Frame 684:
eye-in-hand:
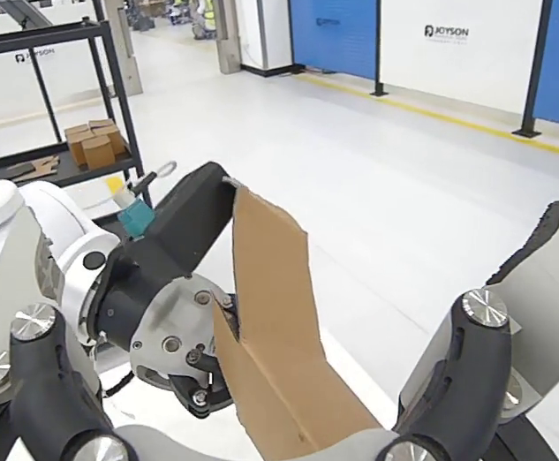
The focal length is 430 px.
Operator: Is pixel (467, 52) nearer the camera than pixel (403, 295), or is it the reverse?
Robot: Pixel (403, 295).
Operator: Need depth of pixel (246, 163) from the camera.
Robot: 2.71 metres.
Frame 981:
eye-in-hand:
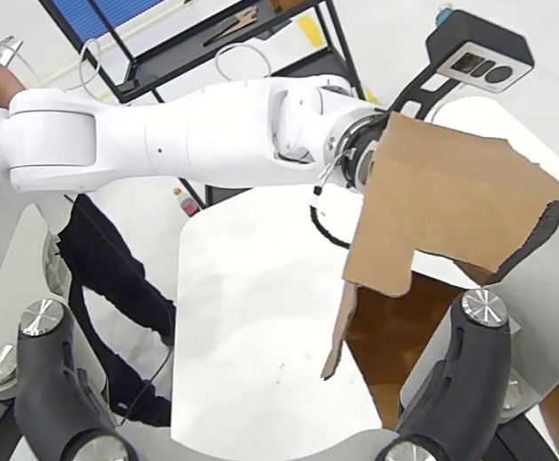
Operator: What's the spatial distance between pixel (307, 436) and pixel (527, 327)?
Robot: 0.45 metres.
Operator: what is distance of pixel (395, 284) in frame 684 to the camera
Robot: 1.70 metres.
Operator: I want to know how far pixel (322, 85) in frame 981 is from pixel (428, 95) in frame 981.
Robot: 0.12 metres.
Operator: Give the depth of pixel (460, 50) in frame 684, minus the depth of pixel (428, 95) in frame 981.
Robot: 2.65 metres.
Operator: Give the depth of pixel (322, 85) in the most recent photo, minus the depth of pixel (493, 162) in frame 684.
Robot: -2.07 metres.
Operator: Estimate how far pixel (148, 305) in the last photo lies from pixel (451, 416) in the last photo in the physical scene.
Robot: 1.08 metres.
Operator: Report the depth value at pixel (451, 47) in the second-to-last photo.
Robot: 3.04 metres.
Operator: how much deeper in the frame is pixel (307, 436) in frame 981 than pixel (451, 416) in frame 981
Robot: 0.42 metres.
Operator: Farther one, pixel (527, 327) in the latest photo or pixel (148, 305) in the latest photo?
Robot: Pixel (148, 305) in the latest photo.
